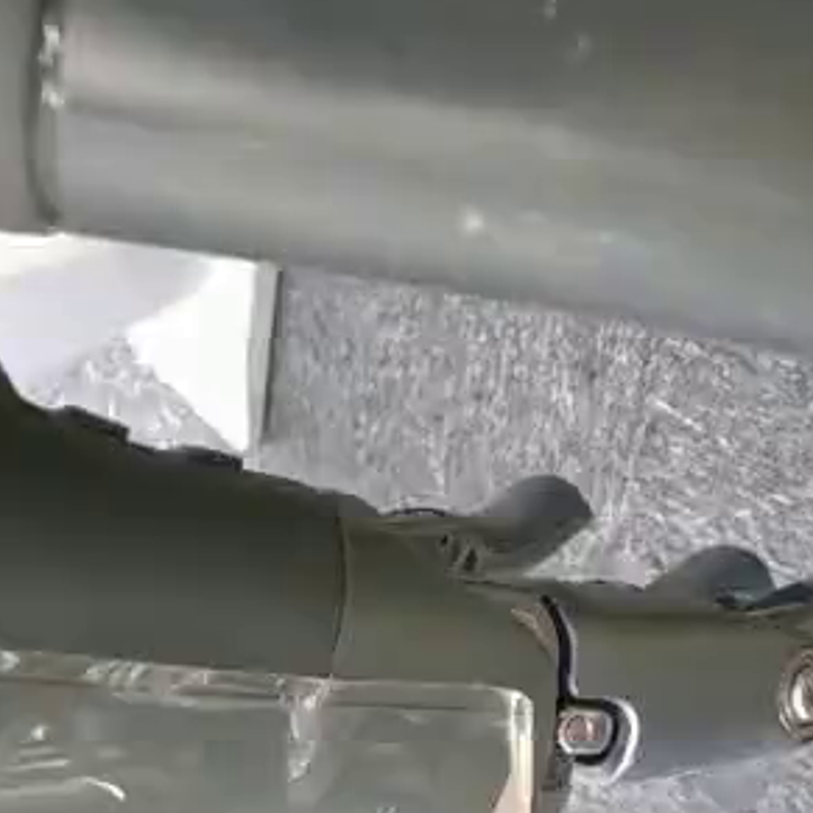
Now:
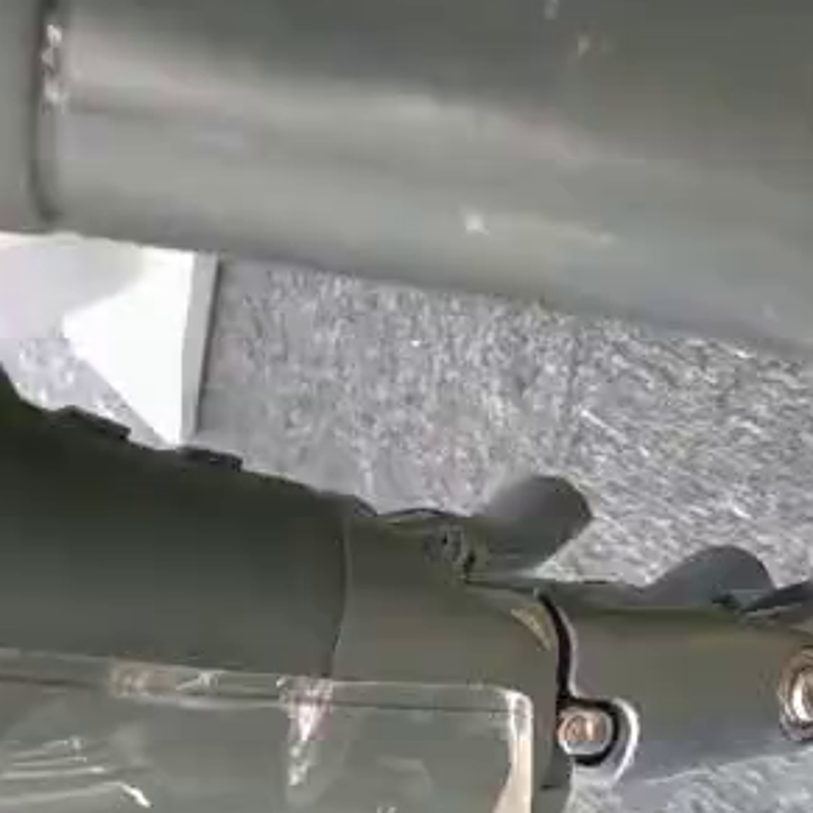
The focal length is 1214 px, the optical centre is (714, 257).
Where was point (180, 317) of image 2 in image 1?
[243, 321]
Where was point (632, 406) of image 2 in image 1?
[708, 394]
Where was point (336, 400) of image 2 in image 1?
[403, 400]
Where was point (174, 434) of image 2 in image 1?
[238, 438]
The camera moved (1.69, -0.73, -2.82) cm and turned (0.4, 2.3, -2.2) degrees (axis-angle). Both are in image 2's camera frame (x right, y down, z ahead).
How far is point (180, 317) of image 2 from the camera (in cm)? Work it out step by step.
Match in image 1: (243, 321)
Lens distortion: small
Corrected for the turn = (243, 321) rotated by (-0.4, -2.3, 2.2) degrees = (184, 311)
Parallax in y = 311 − 317 = -6 px, too small to triangulate
Estimated depth ≈ 129.5 cm
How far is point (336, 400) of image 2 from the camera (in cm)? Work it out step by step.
Match in image 1: (403, 400)
Lens distortion: small
Corrected for the turn = (403, 400) rotated by (-0.4, -2.3, 2.2) degrees = (345, 397)
Parallax in x = 345 − 336 = 9 px, too small to triangulate
Estimated depth ≈ 115.7 cm
